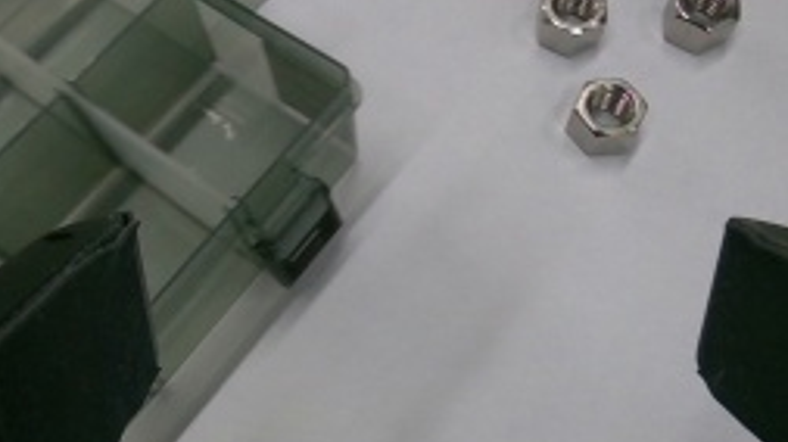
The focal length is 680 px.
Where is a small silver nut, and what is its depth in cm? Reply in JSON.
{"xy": [702, 10], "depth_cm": 22.2}
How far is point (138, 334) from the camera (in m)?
0.094
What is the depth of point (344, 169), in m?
0.213
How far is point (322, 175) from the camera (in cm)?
20.0
